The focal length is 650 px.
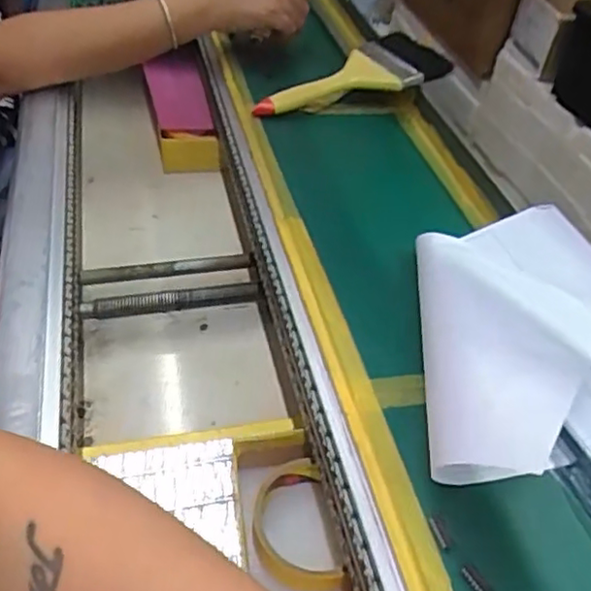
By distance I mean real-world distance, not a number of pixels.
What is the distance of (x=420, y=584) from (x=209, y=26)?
67.5 cm

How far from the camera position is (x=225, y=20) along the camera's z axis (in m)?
0.810

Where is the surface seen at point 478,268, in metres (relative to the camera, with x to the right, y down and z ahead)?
(0.132, -0.020, 0.472)

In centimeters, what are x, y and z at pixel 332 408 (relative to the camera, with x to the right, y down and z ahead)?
(2.4, 7.4, 42.8)

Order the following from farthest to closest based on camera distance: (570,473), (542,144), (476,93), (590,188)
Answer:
(476,93)
(542,144)
(590,188)
(570,473)

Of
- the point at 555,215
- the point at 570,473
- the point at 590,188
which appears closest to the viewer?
the point at 570,473

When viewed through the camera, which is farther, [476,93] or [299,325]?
[476,93]

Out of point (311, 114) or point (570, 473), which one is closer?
point (570, 473)

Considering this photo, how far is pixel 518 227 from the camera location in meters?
0.523

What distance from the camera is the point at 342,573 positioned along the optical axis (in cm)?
41.3

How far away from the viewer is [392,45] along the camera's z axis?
728 millimetres

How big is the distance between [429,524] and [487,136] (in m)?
0.520

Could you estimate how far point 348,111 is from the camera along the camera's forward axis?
73.5cm

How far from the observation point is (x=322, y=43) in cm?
89.0

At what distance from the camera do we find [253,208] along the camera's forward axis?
1.975 ft

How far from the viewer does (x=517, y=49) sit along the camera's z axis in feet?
2.102

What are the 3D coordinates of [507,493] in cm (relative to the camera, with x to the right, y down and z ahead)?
(12.3, 11.5, 38.2)

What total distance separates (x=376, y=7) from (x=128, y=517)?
2.908 ft

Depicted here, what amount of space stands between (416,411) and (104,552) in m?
0.225

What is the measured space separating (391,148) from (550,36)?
0.583 ft

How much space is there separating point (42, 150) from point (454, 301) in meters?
0.432

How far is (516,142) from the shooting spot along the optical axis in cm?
68.7

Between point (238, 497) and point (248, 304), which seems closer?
point (238, 497)
